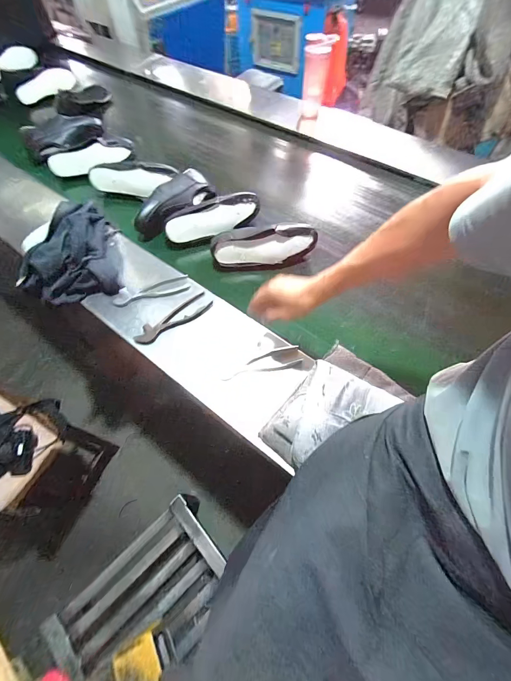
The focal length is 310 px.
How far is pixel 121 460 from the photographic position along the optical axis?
125.6 cm

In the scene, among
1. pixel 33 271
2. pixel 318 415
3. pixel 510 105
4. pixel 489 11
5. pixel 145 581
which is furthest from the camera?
pixel 510 105

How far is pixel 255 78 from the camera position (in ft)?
6.251

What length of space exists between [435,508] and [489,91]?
1.458 metres

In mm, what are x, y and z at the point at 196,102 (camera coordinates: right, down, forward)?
(-259, -1048, 1344)

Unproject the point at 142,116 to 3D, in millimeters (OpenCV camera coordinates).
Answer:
(-533, -1060, 1443)

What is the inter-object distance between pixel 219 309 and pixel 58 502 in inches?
38.79

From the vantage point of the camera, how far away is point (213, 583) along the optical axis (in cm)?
86.7

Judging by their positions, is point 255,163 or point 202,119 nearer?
point 255,163

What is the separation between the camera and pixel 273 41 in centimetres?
197.0

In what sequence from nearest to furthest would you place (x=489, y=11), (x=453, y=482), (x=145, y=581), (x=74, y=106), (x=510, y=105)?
1. (x=453, y=482)
2. (x=145, y=581)
3. (x=489, y=11)
4. (x=510, y=105)
5. (x=74, y=106)

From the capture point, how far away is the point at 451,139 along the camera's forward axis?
1.258 meters

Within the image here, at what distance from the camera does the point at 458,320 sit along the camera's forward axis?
0.726 meters

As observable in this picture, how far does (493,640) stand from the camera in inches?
12.89

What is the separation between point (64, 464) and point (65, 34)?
2.328 metres

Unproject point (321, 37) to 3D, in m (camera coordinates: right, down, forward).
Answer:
(0.218, -0.997, 1.005)

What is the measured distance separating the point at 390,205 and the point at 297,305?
66.8 centimetres

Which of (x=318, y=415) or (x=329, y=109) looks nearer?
(x=318, y=415)

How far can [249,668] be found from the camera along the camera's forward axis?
37.8 cm

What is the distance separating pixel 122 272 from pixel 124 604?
930 millimetres

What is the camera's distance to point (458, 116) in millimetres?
1174

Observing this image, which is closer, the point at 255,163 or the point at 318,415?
the point at 318,415

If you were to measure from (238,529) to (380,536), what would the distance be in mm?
837
